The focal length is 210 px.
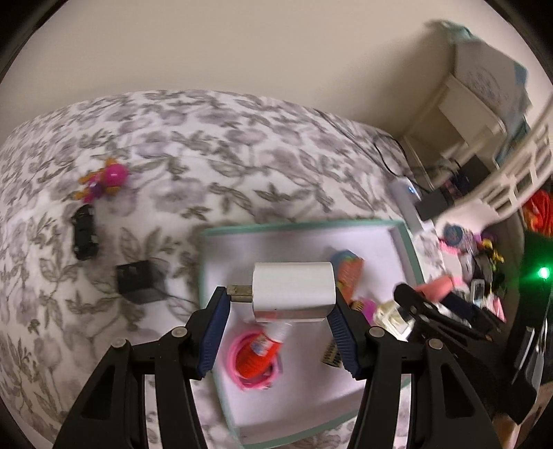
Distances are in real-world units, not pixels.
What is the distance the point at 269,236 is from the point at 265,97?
0.345 metres

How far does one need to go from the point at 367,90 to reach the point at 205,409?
0.677 meters

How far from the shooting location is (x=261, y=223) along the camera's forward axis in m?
0.263

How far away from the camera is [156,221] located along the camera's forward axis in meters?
0.227

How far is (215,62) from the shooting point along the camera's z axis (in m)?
0.321

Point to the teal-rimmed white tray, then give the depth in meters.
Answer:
(403,242), 0.296 meters

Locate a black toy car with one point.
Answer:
[83,231]

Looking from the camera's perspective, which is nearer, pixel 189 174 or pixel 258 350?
pixel 258 350

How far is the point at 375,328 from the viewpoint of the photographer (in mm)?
77

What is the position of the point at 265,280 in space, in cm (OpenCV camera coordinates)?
(-0.5, 2.2, 10.6)

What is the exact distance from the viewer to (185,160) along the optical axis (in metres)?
0.273

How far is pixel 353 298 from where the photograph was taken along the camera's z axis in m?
0.249

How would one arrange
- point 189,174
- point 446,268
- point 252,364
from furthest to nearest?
1. point 446,268
2. point 189,174
3. point 252,364

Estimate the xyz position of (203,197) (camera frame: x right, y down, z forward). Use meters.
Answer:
(-0.092, -0.051, 0.257)

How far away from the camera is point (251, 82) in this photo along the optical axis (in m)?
0.373

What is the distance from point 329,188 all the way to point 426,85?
485mm

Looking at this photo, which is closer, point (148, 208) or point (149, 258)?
point (149, 258)

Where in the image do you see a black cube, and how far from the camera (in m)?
(135, 281), 0.150 m

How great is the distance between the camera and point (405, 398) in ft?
0.656

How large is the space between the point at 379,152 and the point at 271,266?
44.3cm

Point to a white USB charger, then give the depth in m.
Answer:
(292, 291), 0.105 m

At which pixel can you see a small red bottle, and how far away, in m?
[254, 360], 0.165 m
